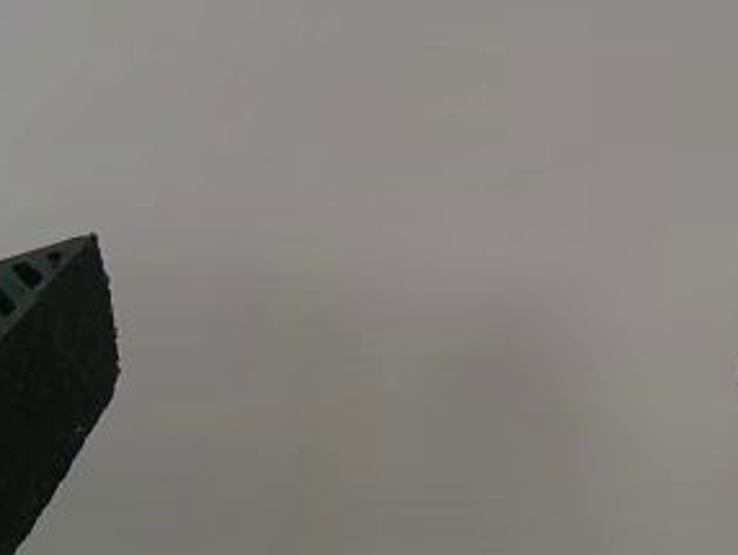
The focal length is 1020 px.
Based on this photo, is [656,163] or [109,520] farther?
[656,163]

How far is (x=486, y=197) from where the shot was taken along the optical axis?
0.350 metres

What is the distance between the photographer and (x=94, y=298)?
0.123 meters

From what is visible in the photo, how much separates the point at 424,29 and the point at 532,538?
0.705 ft

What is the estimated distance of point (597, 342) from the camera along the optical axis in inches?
12.24

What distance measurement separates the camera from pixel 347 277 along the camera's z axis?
1.104 ft

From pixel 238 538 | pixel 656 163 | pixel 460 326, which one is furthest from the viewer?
pixel 656 163

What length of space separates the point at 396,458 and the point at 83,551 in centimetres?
8.9

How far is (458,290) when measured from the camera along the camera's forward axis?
12.94 inches

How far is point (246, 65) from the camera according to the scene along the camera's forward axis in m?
0.404

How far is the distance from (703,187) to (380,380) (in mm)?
132

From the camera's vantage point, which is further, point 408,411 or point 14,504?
point 408,411

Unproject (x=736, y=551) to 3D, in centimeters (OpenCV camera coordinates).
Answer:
(10.0, 7.5, 26.6)

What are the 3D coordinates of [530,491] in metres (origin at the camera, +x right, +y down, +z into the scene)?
(0.046, 0.061, 0.284)

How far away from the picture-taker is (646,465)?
28.4 cm

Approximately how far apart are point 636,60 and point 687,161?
5.5 cm

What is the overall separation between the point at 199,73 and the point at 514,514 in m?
0.217

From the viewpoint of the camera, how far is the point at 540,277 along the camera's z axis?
1.075ft

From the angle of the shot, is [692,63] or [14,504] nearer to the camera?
[14,504]

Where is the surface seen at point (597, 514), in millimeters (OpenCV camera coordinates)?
(64, 66, 278)

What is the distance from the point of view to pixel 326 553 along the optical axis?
0.926 feet

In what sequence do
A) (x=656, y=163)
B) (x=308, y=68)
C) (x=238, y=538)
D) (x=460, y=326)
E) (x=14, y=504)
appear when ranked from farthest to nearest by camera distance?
(x=308, y=68)
(x=656, y=163)
(x=460, y=326)
(x=238, y=538)
(x=14, y=504)

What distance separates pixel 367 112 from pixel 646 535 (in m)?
0.187
